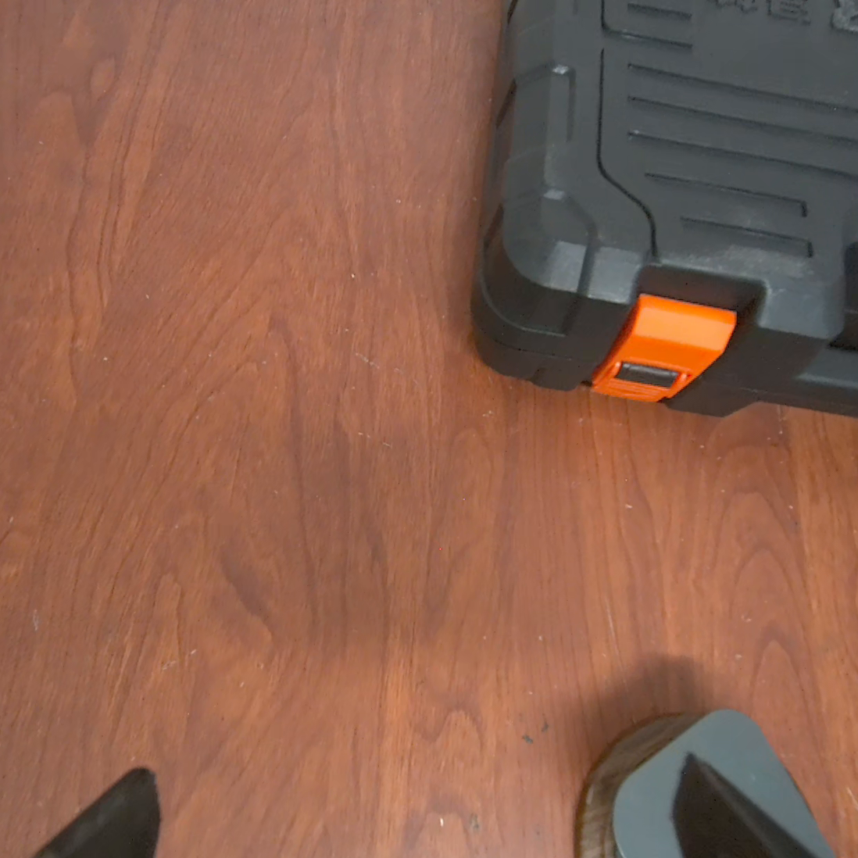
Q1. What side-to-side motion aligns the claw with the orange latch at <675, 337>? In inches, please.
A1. About 3.7in to the right, I think.

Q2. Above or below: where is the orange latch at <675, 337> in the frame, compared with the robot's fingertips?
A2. The orange latch at <675, 337> appears above the robot's fingertips in the frame.

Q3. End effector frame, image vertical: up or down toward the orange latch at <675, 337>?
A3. Needs to go up.

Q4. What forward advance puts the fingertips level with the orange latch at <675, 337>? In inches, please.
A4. Around 5.3in forward.

